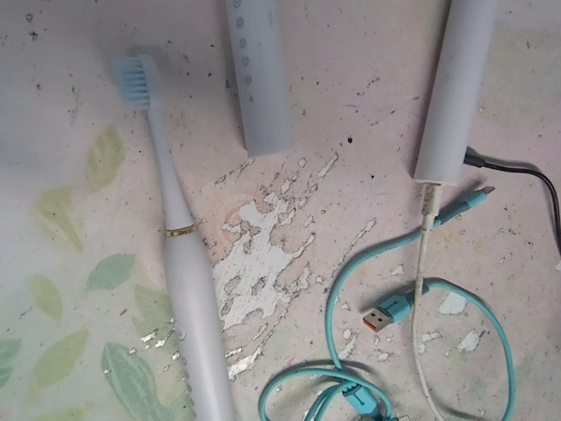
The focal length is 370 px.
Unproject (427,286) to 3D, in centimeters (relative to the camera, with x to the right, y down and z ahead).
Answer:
(9.5, 4.7, 24.1)

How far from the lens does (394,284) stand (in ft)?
0.793

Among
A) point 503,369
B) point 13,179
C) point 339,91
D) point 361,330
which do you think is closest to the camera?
point 13,179

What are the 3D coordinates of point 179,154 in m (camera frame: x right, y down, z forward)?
(-0.053, -0.026, 0.189)

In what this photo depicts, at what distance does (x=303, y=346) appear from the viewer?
226 millimetres

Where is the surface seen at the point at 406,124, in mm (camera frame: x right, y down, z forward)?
(74, -46, 230)

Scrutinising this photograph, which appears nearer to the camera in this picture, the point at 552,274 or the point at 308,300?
the point at 308,300

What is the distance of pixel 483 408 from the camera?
0.284 meters

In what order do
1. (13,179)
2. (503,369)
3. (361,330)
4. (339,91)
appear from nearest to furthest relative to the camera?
(13,179)
(339,91)
(361,330)
(503,369)

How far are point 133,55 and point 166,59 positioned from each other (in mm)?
15

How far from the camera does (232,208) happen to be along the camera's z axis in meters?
0.200

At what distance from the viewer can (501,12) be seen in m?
0.240

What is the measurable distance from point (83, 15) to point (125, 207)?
0.083 meters

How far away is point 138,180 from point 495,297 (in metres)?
0.255

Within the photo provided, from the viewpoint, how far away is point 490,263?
0.871ft

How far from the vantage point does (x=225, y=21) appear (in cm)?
19.0

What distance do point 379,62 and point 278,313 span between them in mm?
147

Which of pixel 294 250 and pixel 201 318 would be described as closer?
pixel 201 318

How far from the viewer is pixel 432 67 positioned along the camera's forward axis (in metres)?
0.229

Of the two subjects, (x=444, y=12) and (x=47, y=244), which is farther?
(x=444, y=12)

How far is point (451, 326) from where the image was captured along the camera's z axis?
0.860 ft

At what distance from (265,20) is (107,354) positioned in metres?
0.175

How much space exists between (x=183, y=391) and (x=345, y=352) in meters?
0.105
